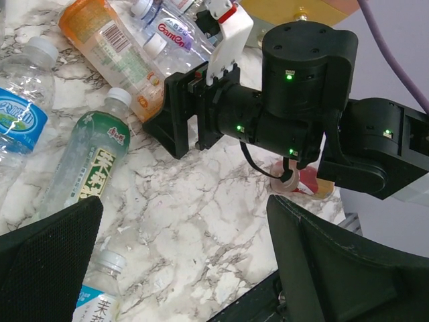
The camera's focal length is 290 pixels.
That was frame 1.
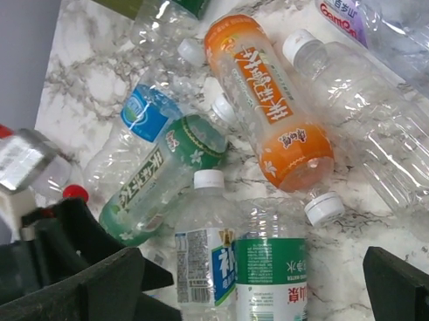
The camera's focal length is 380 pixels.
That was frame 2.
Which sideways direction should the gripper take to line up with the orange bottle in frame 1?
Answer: Left.
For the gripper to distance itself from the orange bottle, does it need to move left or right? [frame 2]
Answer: Left.
